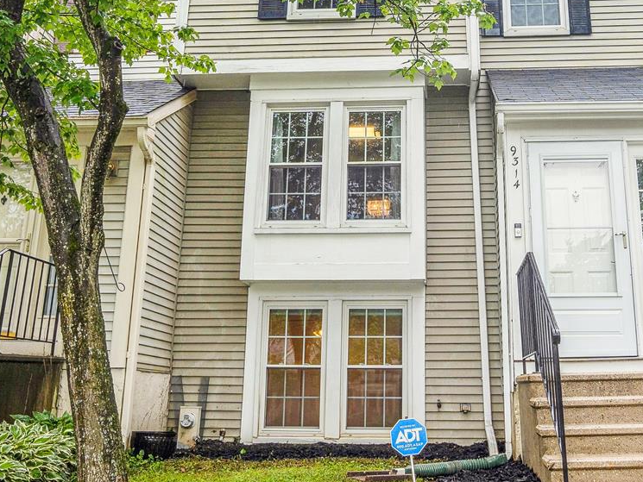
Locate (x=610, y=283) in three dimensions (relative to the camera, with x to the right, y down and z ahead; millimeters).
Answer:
(3034, 430, 7022)

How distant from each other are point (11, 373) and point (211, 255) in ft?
8.50

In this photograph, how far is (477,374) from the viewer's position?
27.0ft

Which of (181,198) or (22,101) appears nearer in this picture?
(22,101)

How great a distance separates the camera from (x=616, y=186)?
715cm

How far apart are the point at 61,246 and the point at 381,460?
413cm

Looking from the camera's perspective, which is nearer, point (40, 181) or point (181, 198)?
point (40, 181)

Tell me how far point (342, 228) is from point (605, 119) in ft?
10.8

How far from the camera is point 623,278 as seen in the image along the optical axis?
6955 millimetres

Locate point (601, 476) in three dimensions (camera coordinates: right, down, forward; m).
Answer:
(1.85, 1.52, 4.57)

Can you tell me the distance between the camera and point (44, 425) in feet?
23.2

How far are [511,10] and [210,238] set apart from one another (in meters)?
4.96

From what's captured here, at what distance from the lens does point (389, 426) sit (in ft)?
27.7

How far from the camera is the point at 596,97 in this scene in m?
7.21

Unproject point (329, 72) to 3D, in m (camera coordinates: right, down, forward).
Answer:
(0.14, -2.12, 8.58)

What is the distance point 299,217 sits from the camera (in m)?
8.72

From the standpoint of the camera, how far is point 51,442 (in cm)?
644

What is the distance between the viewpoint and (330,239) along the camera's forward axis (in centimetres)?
845

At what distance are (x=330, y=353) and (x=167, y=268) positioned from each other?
220 cm

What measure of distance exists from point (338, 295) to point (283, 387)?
126 cm

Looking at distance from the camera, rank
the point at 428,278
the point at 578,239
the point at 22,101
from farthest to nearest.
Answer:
the point at 428,278 → the point at 578,239 → the point at 22,101

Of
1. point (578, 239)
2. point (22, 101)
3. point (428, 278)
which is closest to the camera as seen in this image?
point (22, 101)

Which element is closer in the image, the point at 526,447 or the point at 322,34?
the point at 526,447
